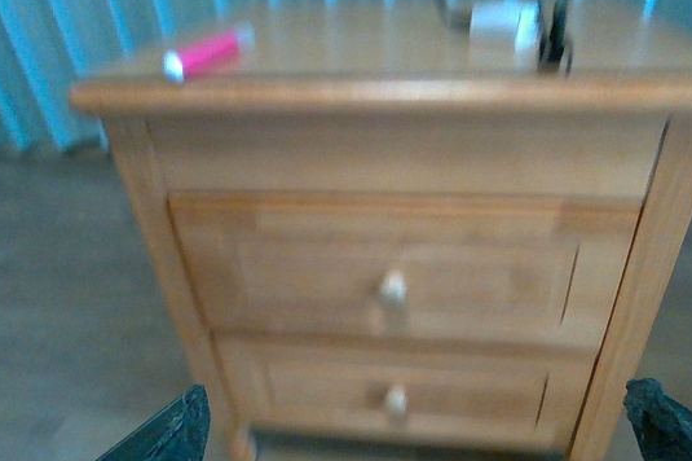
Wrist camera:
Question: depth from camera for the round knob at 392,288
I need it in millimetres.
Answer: About 443 mm

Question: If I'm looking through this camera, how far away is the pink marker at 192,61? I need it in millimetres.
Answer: About 382 mm

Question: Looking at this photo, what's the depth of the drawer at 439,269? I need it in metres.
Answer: About 0.437 m

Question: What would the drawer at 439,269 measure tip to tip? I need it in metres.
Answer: About 0.374 m

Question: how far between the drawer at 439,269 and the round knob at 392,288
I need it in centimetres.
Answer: About 4.2 cm

